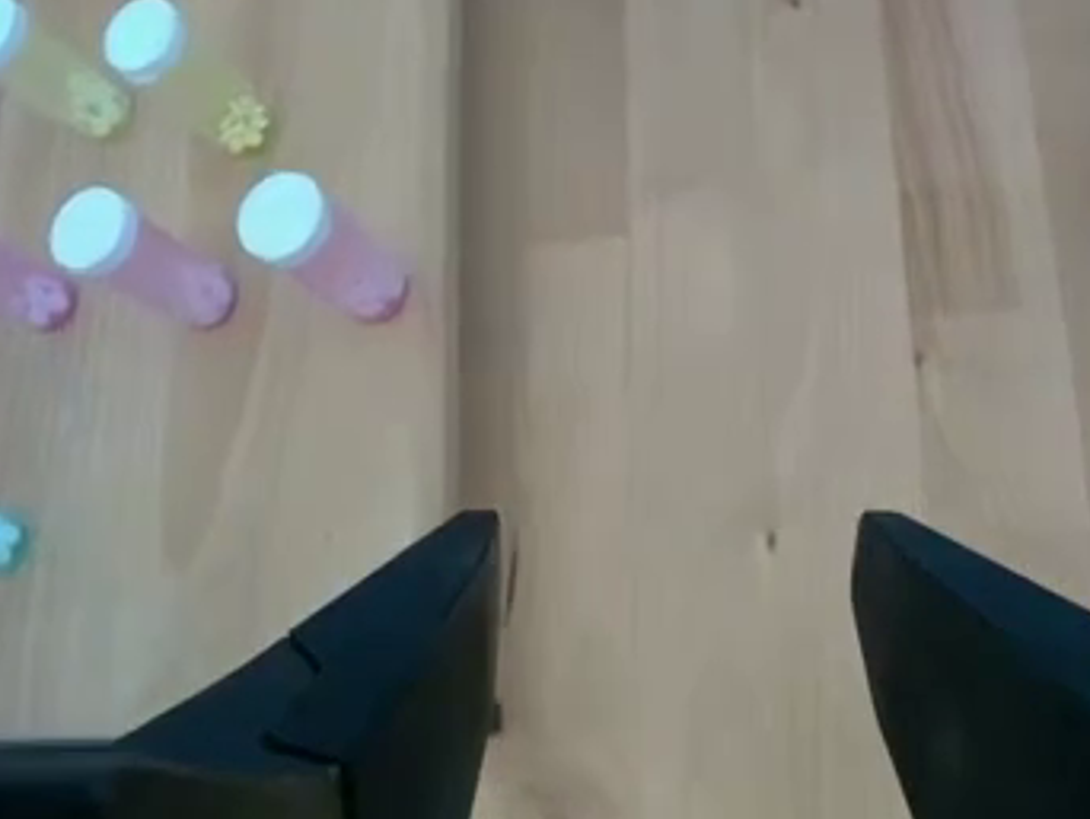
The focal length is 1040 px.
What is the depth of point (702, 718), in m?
0.32
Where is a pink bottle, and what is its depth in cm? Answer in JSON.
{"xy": [297, 231], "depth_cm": 28.5}
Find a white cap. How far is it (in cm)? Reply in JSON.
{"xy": [141, 33], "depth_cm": 32.0}
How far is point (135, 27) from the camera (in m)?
0.32
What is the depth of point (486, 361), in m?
0.38
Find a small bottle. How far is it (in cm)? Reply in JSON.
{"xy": [7, 52], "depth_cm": 34.1}
